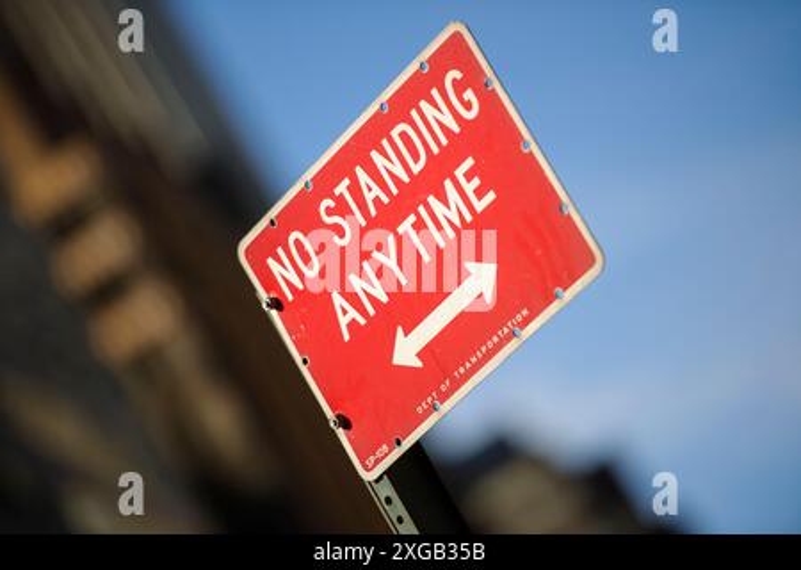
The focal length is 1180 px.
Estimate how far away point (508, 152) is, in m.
1.04
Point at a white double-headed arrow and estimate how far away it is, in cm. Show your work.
Location: (444, 314)
Opposite edges: (392, 362), (495, 264)
Size in the image = √((495 − 392)² + (362 − 264)²) = 142 px
True size ≈ 13.0 cm
Depth = focal length × true size ÷ size in the image = 1180 × 13.0 ÷ 142 = 108.0 cm
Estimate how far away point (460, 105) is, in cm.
106.6
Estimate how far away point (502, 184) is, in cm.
104.8
